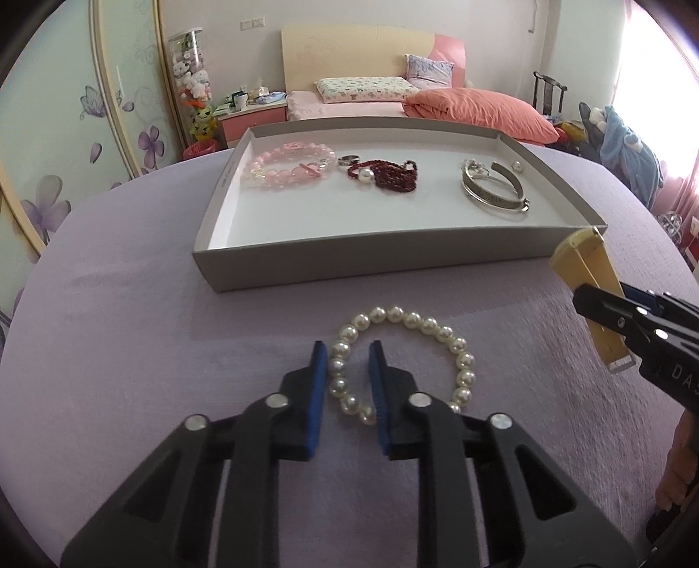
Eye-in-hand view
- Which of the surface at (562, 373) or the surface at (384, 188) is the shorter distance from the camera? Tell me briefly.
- Closer: the surface at (562, 373)
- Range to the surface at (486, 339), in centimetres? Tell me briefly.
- Roughly 13.3 cm.
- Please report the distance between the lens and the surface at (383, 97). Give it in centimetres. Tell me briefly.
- The surface at (383, 97) sits about 138.7 cm away.
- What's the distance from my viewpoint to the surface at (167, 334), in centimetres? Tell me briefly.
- I'd say 13.3 cm.
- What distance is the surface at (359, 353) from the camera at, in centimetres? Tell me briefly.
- It's roughly 12.9 cm from the lens.
